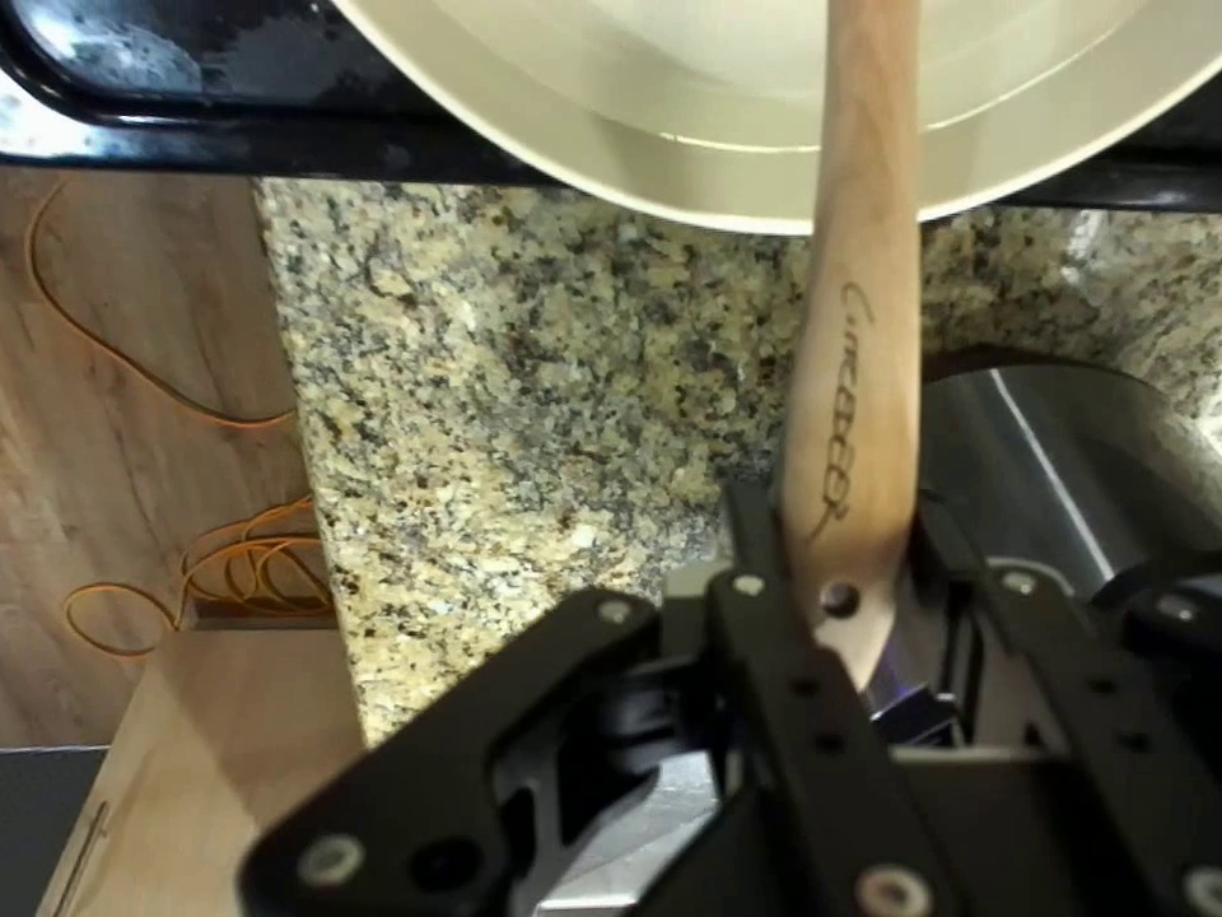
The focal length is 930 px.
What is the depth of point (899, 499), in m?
0.15
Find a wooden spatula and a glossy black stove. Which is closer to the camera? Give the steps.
Wooden spatula: pixel (852, 403), depth ≈ 15.4 cm
Glossy black stove: pixel (88, 84), depth ≈ 28.1 cm
Comparison: 15.4 < 28.1
Closer: wooden spatula
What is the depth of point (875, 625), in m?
0.16
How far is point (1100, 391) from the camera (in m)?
0.38
